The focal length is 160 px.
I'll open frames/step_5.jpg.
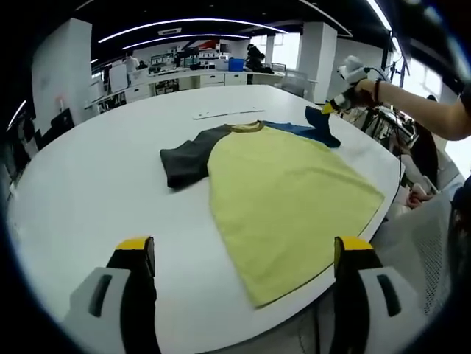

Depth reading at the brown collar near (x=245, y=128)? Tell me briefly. Roughly 44.5 cm.
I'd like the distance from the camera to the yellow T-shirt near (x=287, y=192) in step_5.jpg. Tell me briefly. About 26.9 cm from the camera.
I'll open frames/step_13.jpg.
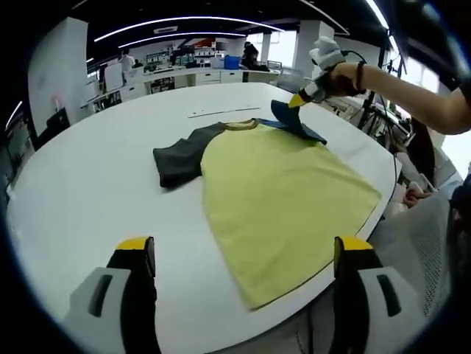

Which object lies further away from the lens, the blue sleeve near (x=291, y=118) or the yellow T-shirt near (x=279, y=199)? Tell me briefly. The blue sleeve.
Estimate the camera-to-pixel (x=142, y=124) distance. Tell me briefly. About 45.5 cm.
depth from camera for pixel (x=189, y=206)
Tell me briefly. About 23.1 cm.
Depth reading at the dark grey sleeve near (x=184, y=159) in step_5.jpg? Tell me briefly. The camera is 29.6 cm from the dark grey sleeve near (x=184, y=159) in step_5.jpg.
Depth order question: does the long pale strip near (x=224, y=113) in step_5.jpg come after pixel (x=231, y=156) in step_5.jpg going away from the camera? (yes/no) yes
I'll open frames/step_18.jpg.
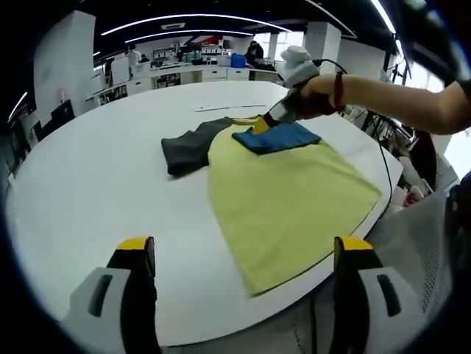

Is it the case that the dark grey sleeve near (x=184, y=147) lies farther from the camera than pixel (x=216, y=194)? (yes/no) yes
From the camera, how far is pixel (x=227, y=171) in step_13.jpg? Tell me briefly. 28.7 cm.
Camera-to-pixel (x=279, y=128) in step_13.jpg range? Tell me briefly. That's 44.7 cm.
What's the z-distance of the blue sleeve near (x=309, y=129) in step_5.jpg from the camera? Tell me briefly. About 47.7 cm from the camera.
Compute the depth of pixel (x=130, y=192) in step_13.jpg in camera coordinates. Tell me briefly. That's 23.7 cm.
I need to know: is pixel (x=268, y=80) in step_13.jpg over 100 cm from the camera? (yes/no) yes
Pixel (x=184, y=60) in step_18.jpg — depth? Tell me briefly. 407.9 cm or so.
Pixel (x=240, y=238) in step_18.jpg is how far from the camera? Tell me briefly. The camera is 19.2 cm from pixel (x=240, y=238) in step_18.jpg.
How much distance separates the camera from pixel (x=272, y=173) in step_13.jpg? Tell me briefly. Approximately 29.7 cm.
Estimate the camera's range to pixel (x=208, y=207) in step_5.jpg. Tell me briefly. About 24.0 cm.
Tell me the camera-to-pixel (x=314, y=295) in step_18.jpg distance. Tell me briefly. The camera is 13.7 cm from pixel (x=314, y=295) in step_18.jpg.
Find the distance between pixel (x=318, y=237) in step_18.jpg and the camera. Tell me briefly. The camera is 19.9 cm from pixel (x=318, y=237) in step_18.jpg.
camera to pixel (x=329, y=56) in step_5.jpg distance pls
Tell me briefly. Somewhere near 285.3 cm.
